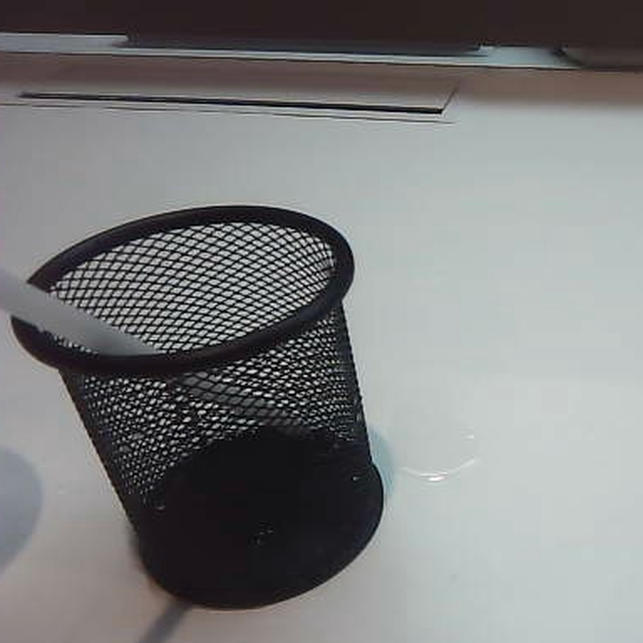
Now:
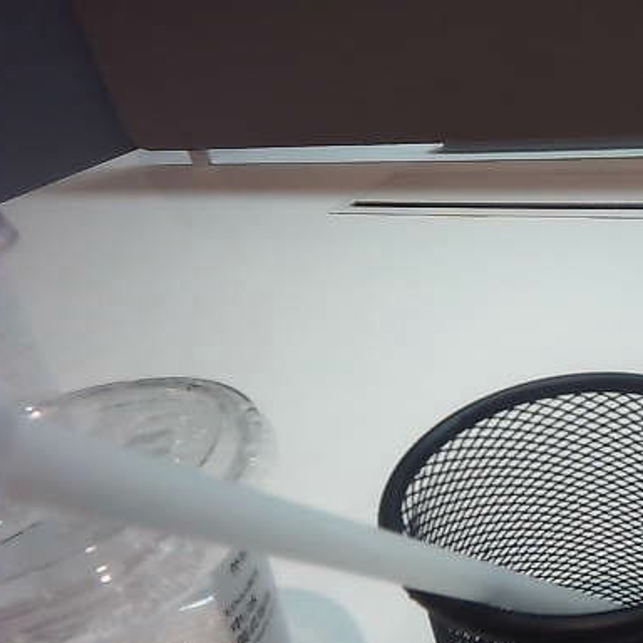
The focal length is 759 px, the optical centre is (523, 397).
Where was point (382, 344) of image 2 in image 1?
[53, 230]
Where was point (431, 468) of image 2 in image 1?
[67, 282]
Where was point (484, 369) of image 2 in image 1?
hidden
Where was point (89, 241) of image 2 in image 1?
out of view
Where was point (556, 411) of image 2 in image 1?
[189, 239]
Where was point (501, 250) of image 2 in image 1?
[186, 142]
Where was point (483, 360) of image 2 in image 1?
hidden
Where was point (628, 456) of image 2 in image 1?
[259, 279]
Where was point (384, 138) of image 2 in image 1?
[54, 25]
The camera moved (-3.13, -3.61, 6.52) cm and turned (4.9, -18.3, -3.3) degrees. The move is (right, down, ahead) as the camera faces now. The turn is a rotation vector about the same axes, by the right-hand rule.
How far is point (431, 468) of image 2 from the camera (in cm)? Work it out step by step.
In image 1: (67, 282)
Lens distortion: small
Corrected for the turn = (67, 282) rotated by (-4.9, 18.3, 3.3) degrees = (359, 342)
Shift in y = 342 - 468 = -126 px
Pixels from centre = 342 - 397 = -55 px
Depth = (focal length * move down - pixels from centre * move ahead) / shift = (759 * (-3.61) - (-55) * 6.52) / (-126) = (-2739.99 - (-358.6)) / (-126) = -2381.39 / (-126) = 18.9 cm
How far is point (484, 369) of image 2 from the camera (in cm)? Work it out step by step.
In image 1: hidden, so can't triangulate
Depth ≈ 41.9 cm
